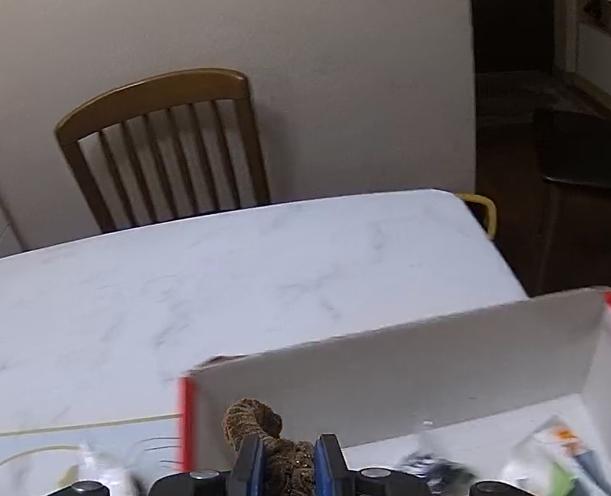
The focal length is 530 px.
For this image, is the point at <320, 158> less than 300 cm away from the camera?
Yes
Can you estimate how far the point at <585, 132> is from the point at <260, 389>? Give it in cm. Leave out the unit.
139.6
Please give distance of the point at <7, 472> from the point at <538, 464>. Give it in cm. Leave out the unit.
42.6
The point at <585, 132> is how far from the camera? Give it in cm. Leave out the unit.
136.1
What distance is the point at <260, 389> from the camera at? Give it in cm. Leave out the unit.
32.2
